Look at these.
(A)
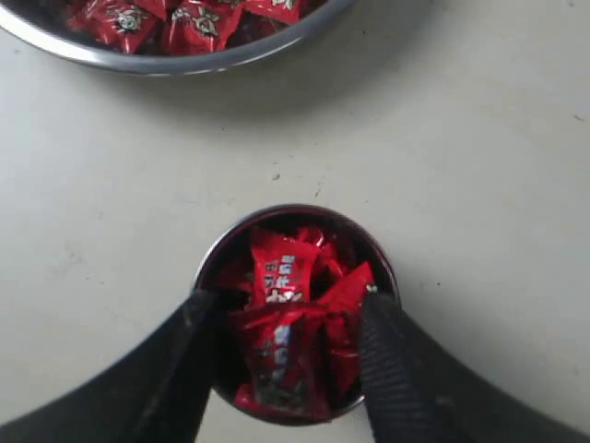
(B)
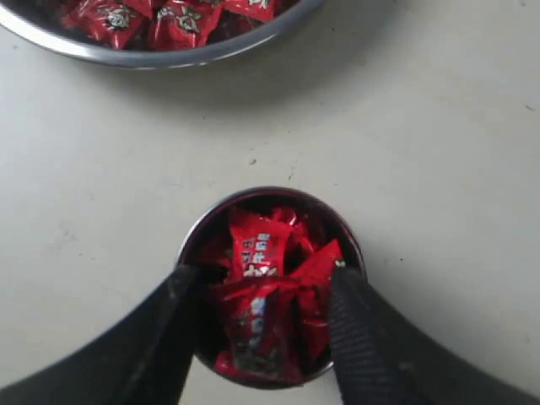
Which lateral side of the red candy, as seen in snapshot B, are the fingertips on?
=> Right
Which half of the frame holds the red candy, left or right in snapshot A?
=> Left
